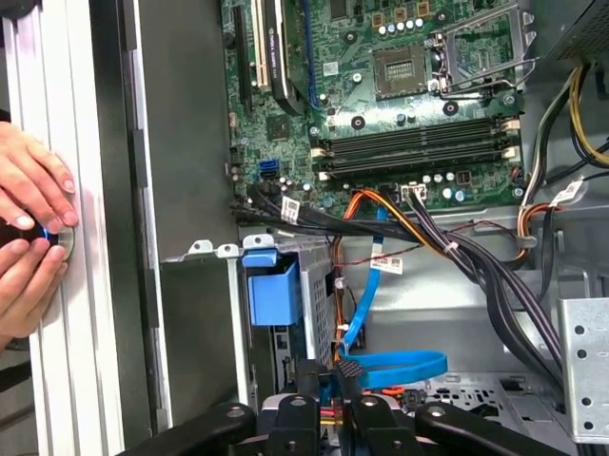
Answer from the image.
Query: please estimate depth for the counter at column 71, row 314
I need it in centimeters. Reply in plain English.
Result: Along the camera's viewing axis, the counter at column 71, row 314 is 43.0 cm out.
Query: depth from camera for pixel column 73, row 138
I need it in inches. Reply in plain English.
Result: Measured from the camera, pixel column 73, row 138 is 16.7 in away.
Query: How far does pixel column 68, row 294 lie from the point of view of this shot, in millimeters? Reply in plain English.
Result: Relative to the camera, pixel column 68, row 294 sits at a depth of 431 mm.
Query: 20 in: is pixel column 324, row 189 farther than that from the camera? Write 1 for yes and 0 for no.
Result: 0
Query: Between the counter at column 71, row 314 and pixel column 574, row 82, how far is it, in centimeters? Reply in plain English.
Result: Going straight from pixel column 574, row 82 to the counter at column 71, row 314 covers 52.9 cm.
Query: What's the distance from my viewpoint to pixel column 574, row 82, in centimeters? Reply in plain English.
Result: Measured from the camera, pixel column 574, row 82 is 26.8 cm away.
